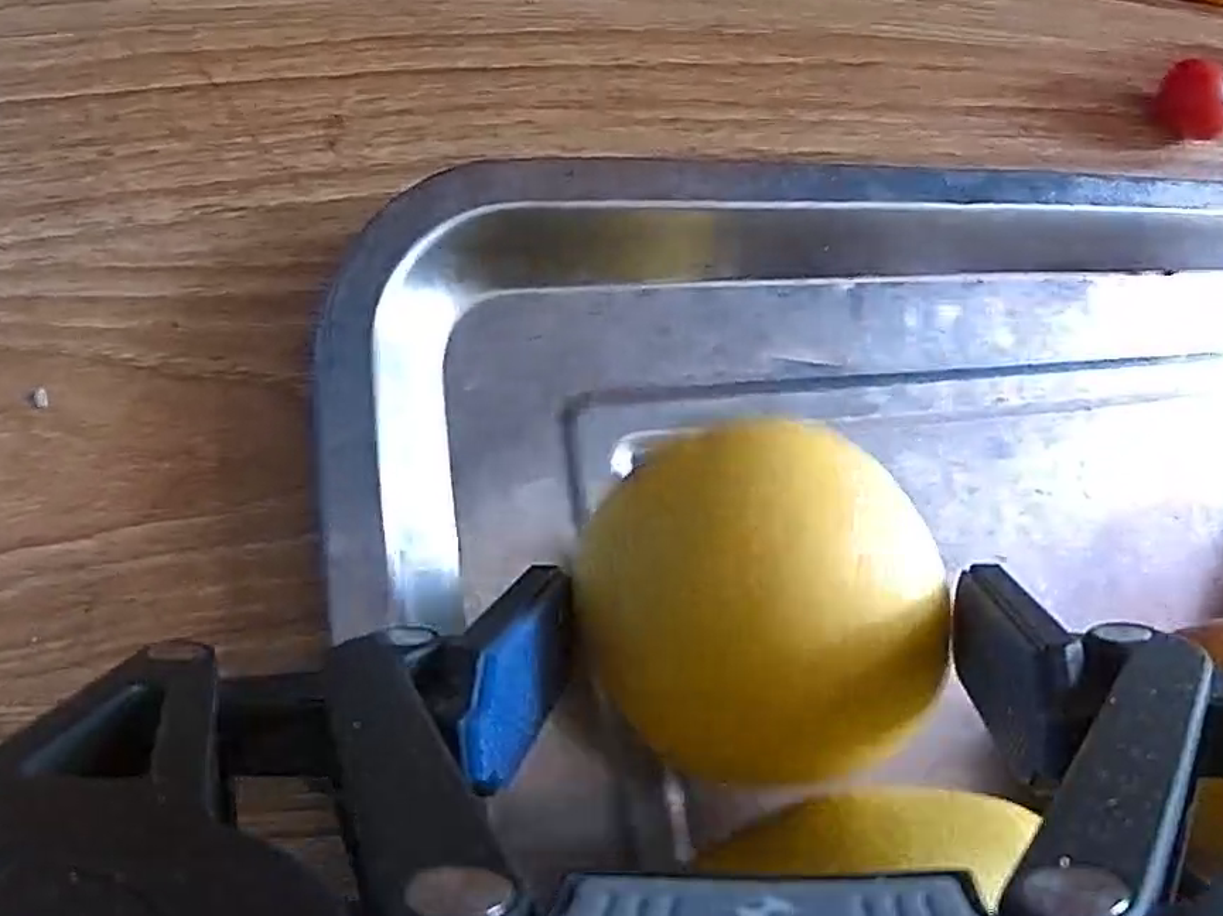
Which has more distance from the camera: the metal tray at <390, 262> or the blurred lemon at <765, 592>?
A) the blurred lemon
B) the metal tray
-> B
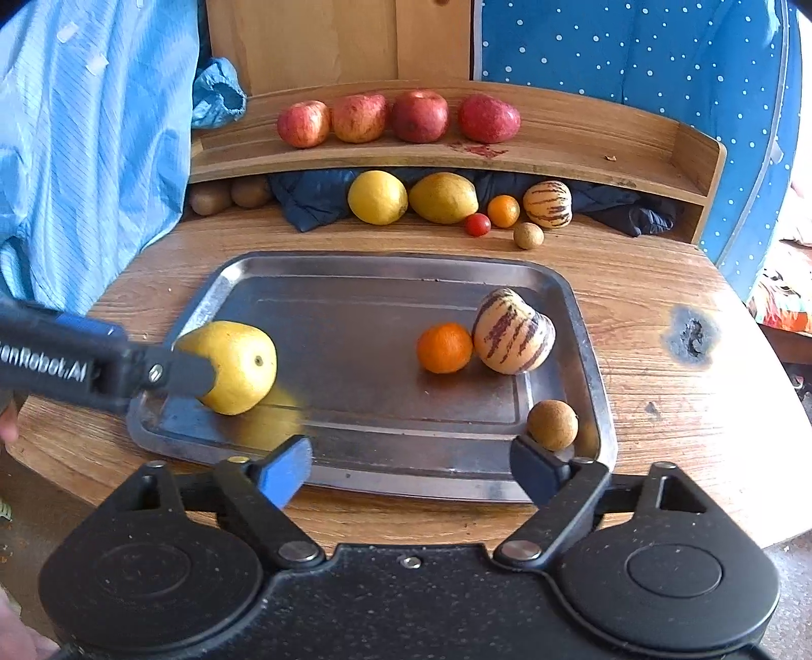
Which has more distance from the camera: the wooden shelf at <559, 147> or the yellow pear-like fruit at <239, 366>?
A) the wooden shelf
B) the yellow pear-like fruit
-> A
